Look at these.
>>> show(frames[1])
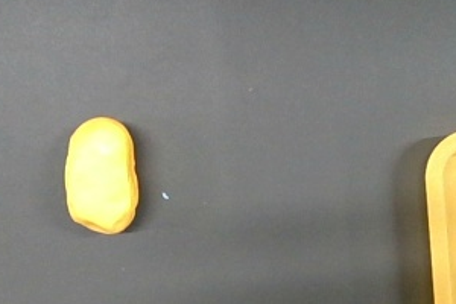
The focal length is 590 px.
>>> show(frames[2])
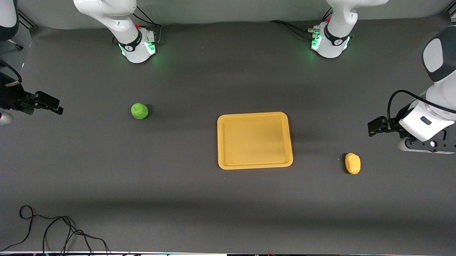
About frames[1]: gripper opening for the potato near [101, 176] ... 56 mm
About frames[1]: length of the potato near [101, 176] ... 90 mm
